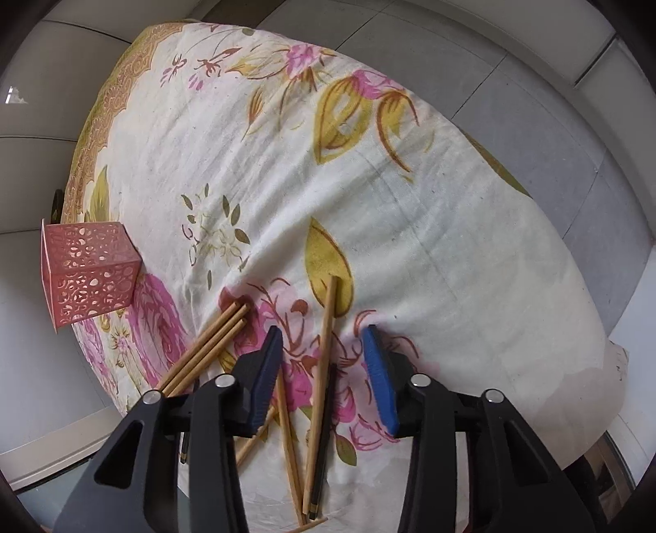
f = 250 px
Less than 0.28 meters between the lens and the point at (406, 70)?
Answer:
Nope
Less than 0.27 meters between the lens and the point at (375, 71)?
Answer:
Yep
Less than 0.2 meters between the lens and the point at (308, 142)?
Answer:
Yep
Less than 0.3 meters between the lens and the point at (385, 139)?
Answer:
Yep
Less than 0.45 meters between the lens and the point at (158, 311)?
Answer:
Yep
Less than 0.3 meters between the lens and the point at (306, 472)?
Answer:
Yep
